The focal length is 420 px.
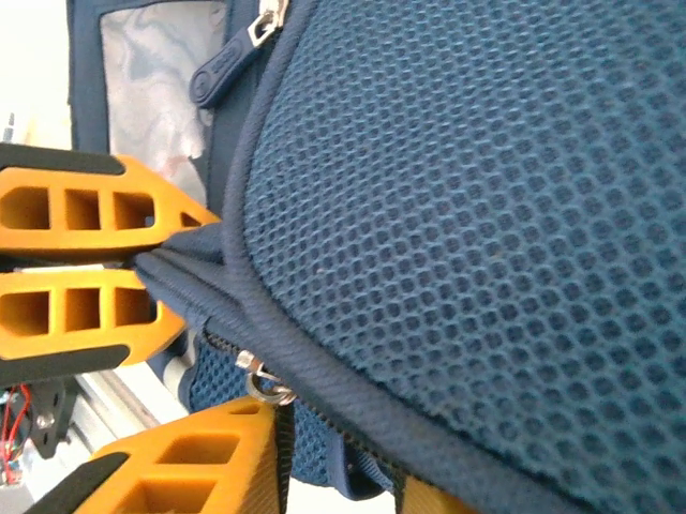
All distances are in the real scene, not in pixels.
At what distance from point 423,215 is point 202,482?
5.3cm

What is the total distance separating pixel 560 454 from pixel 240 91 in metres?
0.147

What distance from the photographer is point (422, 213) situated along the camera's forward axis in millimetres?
72

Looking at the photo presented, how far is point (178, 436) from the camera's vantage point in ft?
0.228

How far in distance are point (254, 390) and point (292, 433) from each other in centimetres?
1.5

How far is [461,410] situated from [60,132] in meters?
0.408

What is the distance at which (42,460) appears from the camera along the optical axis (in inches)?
13.99

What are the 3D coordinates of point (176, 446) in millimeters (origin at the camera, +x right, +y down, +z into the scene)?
(-28, 31, 68)

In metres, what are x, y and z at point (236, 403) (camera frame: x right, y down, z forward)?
(-0.021, 0.029, 0.082)

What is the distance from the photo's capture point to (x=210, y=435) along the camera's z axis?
72mm

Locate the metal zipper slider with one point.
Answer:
[258, 375]

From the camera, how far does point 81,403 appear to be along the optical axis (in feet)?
1.046

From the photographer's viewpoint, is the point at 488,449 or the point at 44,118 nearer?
the point at 488,449

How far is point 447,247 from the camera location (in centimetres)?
6.9

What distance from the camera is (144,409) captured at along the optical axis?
0.274 m

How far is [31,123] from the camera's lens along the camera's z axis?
0.385 meters

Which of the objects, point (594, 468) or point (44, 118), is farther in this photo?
point (44, 118)
